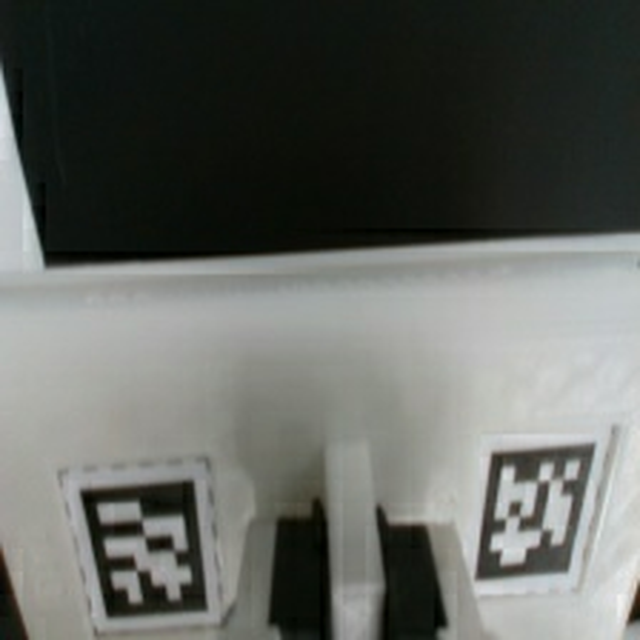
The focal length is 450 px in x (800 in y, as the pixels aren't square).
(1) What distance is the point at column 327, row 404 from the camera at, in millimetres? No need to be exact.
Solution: That's 109 mm.
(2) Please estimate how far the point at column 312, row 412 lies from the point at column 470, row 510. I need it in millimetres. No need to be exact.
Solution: Roughly 45 mm in a straight line.
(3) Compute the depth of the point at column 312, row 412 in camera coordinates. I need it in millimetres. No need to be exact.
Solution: That's 110 mm.
